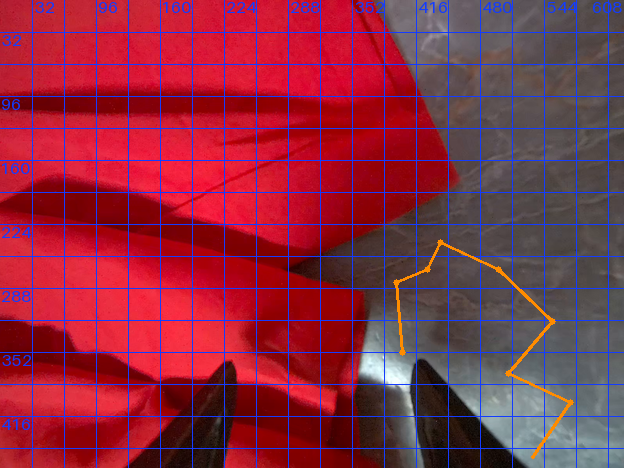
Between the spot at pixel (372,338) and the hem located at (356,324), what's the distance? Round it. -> 0.01 m
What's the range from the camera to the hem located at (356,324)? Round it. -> 0.12 m
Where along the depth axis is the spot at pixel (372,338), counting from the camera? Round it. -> 0.12 m
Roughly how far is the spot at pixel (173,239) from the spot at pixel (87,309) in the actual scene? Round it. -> 0.06 m
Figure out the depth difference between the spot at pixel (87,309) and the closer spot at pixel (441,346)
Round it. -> 0.03 m
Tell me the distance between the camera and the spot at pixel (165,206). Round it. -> 0.13 m
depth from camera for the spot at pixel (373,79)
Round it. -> 0.10 m
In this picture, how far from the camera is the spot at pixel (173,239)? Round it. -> 0.13 m
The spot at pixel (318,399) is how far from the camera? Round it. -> 0.12 m
